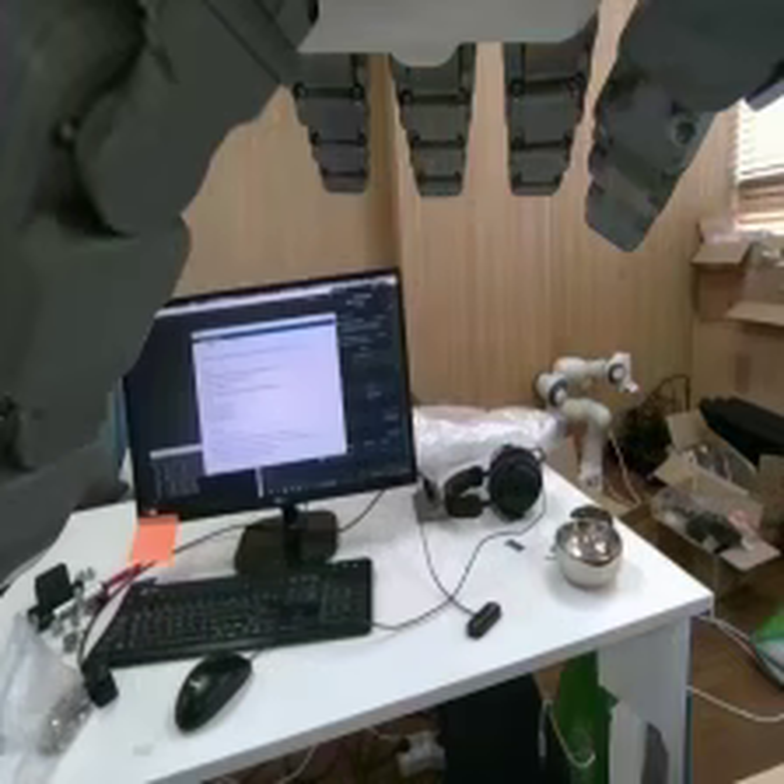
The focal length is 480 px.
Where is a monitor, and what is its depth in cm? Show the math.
Position in the image: (288, 397)
Opposite edges: (132, 429), (407, 404)
Span in pixels = sqrt((407 - 132)**2 + (429 - 404)**2) = 276 px
Physical span ~ 52.5 cm
Depth = focal length * physical span / span in pixels = 480 * 52.5 / 276 = 91.3 cm
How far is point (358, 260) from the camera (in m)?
2.596
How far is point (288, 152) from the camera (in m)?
2.433
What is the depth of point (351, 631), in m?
0.738
